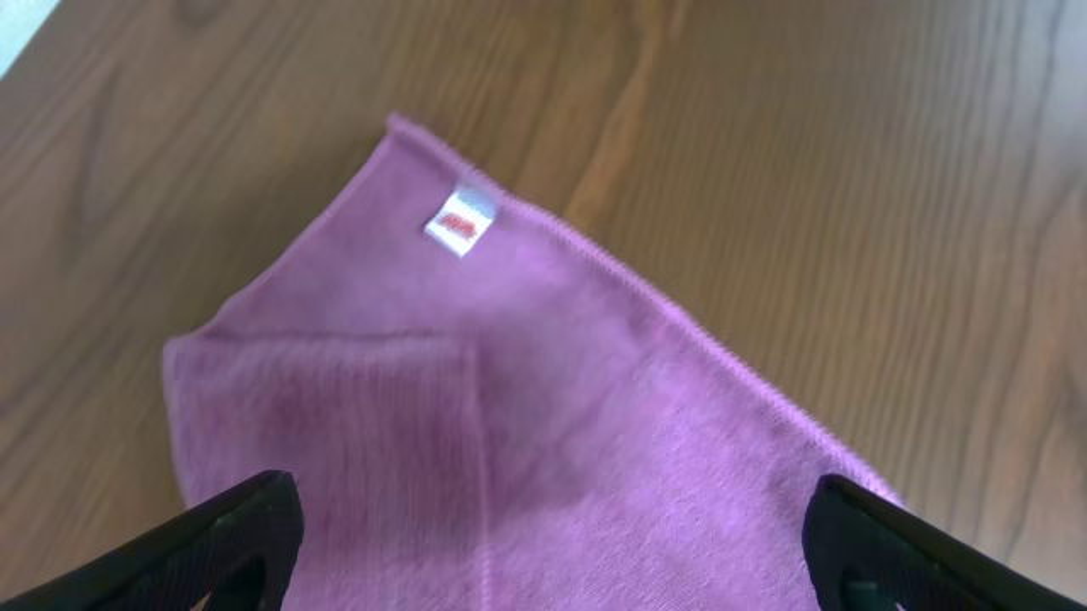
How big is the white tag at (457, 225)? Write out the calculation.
Physical span ≈ 2.9 cm
Endpoints: (444, 243), (481, 193)
Span in the image = √((481 - 444)² + (243 - 193)²) = 62 px
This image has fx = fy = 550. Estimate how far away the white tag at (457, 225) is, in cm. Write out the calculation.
Depth = focal length · physical span / span in the image = 550 · 2.9 / 62 = 25.7 cm
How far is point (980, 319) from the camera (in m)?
0.21
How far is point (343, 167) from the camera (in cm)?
26.3
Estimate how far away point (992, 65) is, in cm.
25.0
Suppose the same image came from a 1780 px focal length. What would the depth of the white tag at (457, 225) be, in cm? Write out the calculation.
Depth = focal length · physical span / span in the image = 1780 · 2.9 / 62 = 83.3 cm
